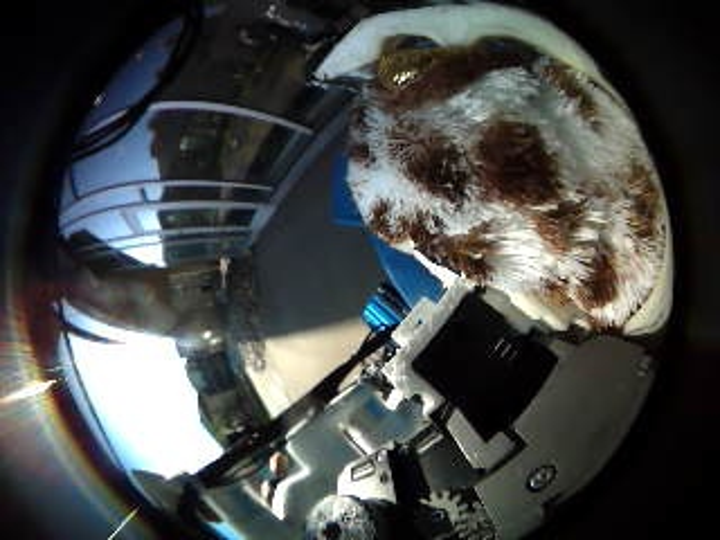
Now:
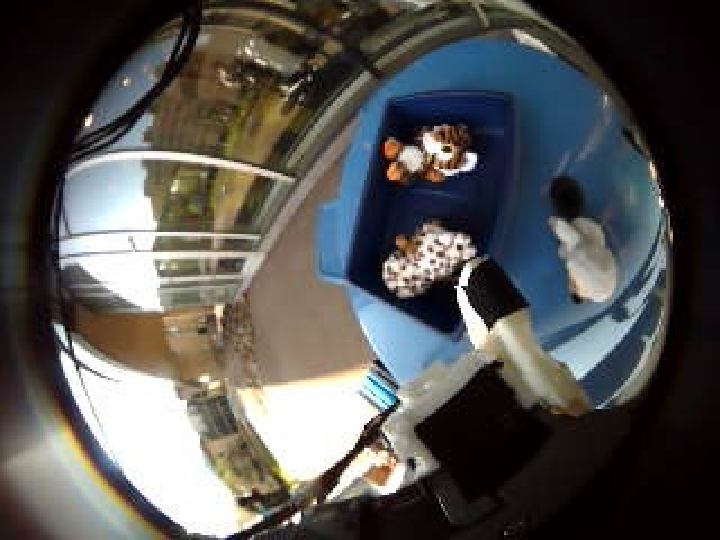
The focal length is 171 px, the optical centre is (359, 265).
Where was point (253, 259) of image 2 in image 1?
[263, 212]
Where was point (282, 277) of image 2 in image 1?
[291, 229]
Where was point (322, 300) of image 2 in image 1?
[330, 250]
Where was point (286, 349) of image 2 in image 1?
[290, 300]
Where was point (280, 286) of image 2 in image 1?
[288, 238]
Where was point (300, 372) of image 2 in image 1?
[302, 322]
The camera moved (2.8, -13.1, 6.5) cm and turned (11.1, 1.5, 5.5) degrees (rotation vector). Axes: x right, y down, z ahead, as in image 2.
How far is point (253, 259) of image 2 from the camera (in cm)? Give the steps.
In image 1: (263, 212)
Lens distortion: too large to triangulate
Depth ≈ 258.8 cm
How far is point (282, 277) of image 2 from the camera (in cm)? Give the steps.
In image 1: (291, 229)
Lens distortion: small
Corrected for the turn = (291, 229) rotated by (-11.1, -1.5, -5.5) degrees = (285, 269)
Disparity in y = 269 − 277 = -8 px, too small to triangulate
Depth ≈ 225.8 cm
